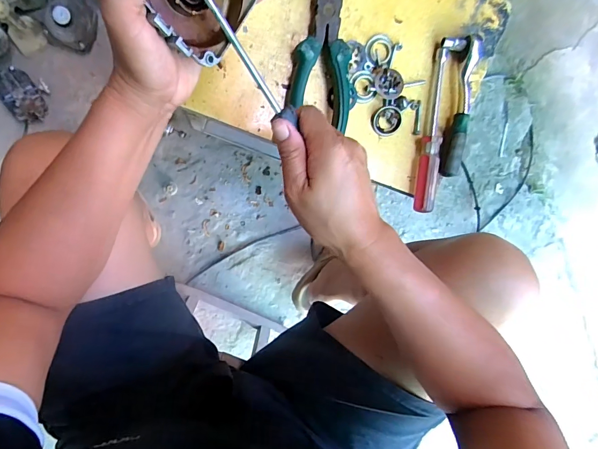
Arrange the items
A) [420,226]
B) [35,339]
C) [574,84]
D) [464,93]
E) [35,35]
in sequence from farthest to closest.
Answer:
[574,84] > [420,226] > [35,35] > [464,93] > [35,339]

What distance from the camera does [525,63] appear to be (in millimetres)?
976

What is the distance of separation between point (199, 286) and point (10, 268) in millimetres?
576

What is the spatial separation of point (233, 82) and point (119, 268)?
0.23 m

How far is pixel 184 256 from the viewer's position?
2.600ft

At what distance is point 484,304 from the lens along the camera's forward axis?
367mm

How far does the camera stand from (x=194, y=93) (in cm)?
36.2

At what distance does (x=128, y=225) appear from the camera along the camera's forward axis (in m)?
0.36

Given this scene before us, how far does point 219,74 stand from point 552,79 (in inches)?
39.34

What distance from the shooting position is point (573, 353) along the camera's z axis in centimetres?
111.3

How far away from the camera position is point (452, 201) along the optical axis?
93.4 centimetres

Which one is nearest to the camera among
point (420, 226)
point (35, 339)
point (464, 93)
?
point (35, 339)

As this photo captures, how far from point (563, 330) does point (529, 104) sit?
64.5cm

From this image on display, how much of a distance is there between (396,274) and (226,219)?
0.57m

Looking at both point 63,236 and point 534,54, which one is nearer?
point 63,236

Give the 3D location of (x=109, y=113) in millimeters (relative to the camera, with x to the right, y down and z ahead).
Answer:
(-135, -79, 246)

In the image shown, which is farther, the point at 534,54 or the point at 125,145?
the point at 534,54

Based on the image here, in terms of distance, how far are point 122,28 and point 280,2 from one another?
21.7 centimetres

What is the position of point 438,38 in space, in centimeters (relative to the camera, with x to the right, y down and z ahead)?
(15.3, -20.6, 41.9)

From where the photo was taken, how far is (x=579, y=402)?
1143 mm

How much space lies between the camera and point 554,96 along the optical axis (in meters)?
1.02

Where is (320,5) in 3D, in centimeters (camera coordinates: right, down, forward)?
(2.0, -21.9, 36.8)
